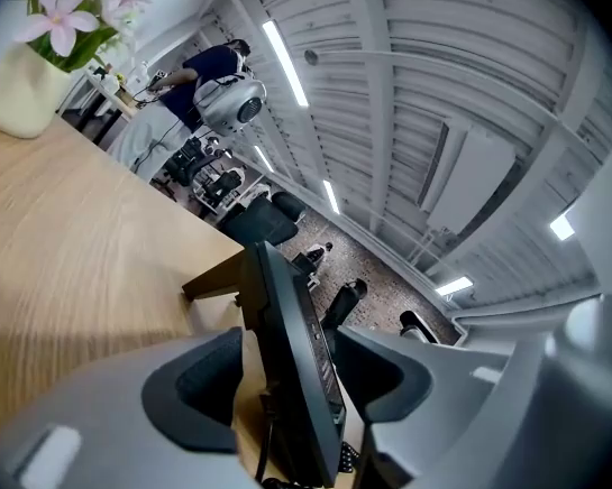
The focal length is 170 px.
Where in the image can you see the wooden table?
(53,266)

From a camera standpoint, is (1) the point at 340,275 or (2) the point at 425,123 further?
(1) the point at 340,275

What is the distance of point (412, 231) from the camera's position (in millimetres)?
3086

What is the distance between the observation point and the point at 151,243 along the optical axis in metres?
0.149

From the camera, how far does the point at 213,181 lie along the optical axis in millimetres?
3177

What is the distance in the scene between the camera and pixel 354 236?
4.228 metres

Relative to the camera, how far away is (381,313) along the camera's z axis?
347.4cm

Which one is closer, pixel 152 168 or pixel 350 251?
pixel 152 168

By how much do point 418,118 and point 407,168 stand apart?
815mm

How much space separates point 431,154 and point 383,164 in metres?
0.701

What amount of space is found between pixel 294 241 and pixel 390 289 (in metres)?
2.618

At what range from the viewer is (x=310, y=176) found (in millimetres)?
4325

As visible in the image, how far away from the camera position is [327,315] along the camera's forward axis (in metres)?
1.599

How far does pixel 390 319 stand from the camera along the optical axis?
3.409 m

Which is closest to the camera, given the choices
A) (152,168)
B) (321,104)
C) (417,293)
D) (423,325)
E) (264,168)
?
(423,325)

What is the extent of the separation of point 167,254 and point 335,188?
13.586ft

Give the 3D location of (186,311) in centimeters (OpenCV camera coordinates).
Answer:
(-11.2, 6.4, 13.1)

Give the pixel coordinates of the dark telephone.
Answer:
(295, 333)

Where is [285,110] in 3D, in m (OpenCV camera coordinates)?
(-0.359, -2.801, 2.974)
